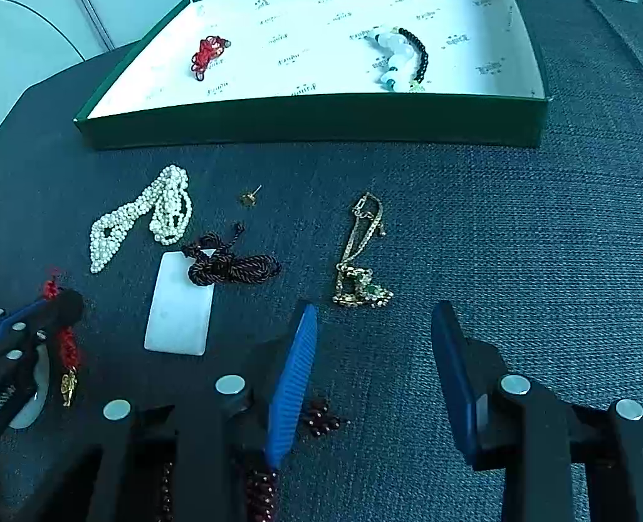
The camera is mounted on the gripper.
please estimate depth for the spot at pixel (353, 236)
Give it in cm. The spot at pixel (353, 236) sits about 18 centimetres away.
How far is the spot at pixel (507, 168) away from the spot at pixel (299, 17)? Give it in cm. Straight line: 24 centimetres.
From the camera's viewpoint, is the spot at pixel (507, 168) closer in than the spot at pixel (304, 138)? Yep
